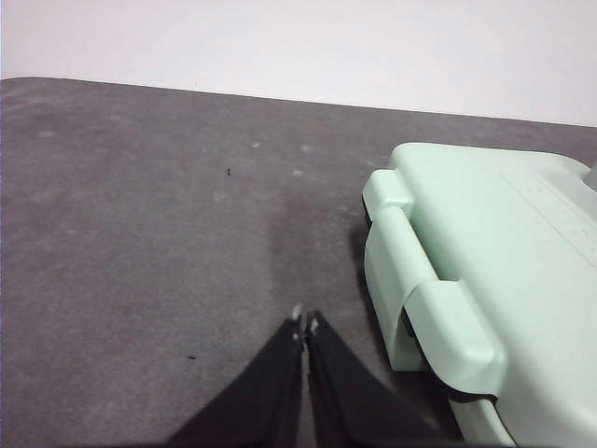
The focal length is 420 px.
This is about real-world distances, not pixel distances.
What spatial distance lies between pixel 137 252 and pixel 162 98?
375mm

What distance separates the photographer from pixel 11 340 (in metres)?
0.244

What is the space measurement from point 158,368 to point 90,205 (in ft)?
0.620

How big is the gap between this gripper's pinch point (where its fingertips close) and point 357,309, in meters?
0.181

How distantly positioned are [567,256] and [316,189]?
0.256 metres

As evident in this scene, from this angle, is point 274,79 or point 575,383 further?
point 274,79

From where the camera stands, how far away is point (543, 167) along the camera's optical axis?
0.329 metres

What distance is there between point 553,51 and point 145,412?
0.777 m

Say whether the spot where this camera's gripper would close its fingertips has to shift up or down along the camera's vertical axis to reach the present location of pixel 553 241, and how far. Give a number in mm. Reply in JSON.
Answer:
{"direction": "up", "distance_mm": 20}

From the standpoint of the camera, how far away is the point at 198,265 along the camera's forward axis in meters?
0.318

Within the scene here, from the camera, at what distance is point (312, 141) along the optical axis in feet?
1.811

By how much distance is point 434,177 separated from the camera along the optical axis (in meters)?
0.290

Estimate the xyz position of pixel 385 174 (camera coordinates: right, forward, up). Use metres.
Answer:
(0.058, 0.307, 0.037)

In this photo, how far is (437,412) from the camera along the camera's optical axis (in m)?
0.237

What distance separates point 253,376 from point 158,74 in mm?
659

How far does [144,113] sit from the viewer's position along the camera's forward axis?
0.562 metres

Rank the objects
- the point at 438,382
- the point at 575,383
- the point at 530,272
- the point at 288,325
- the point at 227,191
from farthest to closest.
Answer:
the point at 227,191, the point at 530,272, the point at 438,382, the point at 575,383, the point at 288,325

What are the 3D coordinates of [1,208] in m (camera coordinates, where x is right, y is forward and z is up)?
(-0.249, 0.347, 0.013)

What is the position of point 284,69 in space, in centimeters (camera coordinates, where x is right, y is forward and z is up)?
(-3.4, 66.6, 24.3)

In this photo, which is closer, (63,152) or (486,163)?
(486,163)

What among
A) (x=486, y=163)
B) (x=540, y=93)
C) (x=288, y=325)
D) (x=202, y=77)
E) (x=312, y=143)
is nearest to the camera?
(x=288, y=325)

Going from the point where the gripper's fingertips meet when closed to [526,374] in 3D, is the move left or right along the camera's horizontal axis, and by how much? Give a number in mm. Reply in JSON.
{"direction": "right", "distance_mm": 83}

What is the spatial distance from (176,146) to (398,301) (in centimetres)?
35.4

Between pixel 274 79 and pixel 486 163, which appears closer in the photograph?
pixel 486 163

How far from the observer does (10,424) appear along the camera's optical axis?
0.203 metres

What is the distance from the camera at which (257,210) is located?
0.392m

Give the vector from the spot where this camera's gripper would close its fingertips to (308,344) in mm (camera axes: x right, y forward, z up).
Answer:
(0, -18, 0)
